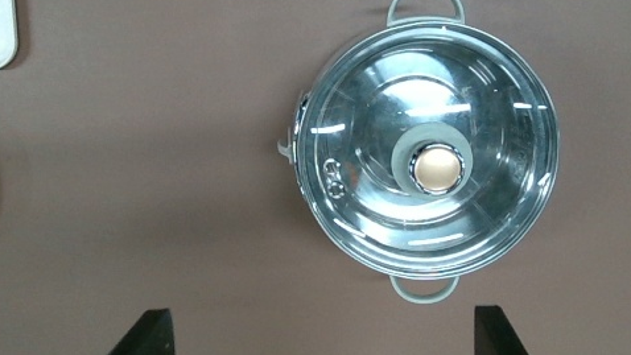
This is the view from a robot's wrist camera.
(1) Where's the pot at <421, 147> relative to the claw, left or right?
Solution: Right.
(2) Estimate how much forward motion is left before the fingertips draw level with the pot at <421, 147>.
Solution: 26.6 cm.
